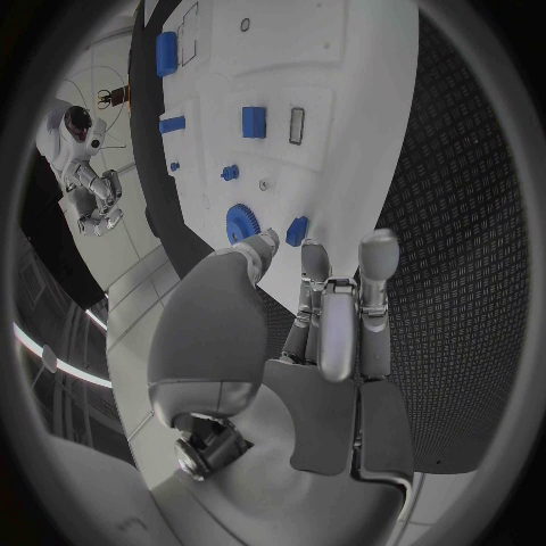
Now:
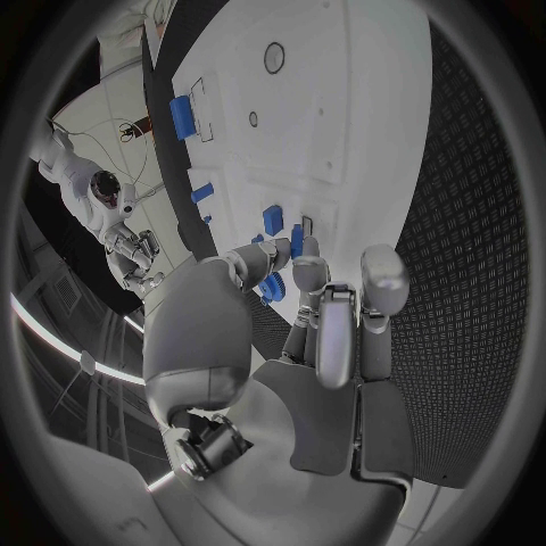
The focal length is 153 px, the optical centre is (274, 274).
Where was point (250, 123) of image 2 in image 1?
[241, 29]
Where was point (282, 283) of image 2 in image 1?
[258, 224]
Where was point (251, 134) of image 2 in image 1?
[240, 40]
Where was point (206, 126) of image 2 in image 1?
[190, 45]
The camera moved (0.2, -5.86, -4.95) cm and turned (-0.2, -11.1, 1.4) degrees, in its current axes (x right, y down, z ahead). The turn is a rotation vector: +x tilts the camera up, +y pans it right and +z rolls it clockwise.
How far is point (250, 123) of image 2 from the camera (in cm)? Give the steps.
Same point in image 1: (241, 29)
Lens distortion: too large to triangulate
Depth ≈ 11.9 cm
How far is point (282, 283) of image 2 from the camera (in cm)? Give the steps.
Same point in image 1: (258, 224)
Lens distortion: too large to triangulate
Depth ≈ 22.6 cm
